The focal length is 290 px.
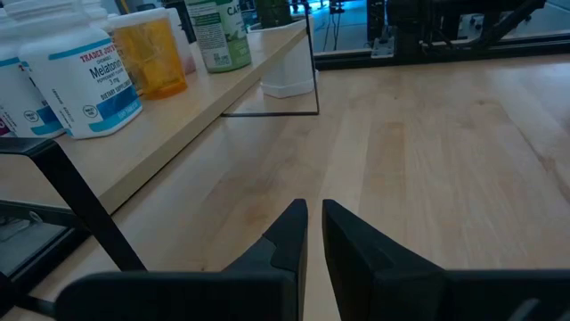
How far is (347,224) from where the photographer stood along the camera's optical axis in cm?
8.3

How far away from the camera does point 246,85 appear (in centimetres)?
27.1

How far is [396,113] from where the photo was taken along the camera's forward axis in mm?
467

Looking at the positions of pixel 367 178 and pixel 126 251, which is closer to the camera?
pixel 126 251

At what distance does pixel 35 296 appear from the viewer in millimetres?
280

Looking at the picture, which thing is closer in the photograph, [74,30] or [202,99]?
[74,30]

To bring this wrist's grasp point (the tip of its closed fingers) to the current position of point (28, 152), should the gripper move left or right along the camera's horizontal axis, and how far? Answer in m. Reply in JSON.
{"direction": "left", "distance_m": 0.110}

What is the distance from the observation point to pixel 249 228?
0.309 meters

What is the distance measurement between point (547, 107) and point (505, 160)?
162 mm

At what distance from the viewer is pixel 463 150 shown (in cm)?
36.0

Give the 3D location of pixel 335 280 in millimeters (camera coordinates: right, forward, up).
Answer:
(14, 85, -35)

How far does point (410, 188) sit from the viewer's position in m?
0.320

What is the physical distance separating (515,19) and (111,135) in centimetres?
74.5

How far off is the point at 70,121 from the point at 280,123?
35.2 centimetres

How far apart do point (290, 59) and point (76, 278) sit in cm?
47.8

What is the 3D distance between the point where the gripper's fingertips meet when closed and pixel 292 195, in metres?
0.234

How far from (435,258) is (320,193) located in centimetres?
13.7

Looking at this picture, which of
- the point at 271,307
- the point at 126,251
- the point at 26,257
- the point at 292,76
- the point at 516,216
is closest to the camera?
the point at 271,307

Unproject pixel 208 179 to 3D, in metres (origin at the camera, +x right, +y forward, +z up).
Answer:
(-0.109, 0.401, -0.023)

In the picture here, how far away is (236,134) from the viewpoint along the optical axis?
0.503 m

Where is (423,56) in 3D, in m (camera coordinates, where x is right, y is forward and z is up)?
(0.303, 0.638, 0.237)

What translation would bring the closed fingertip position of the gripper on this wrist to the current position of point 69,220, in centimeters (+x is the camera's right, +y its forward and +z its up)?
(-11.1, 2.3, -0.8)

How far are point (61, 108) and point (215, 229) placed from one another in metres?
0.184

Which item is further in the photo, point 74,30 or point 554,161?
point 554,161

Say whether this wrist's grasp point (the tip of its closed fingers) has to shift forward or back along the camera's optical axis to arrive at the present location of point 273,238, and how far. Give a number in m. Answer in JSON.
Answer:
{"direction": "back", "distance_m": 0.036}

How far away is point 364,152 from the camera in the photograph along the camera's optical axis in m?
0.393

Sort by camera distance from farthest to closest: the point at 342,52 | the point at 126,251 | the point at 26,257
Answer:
the point at 342,52 > the point at 26,257 > the point at 126,251
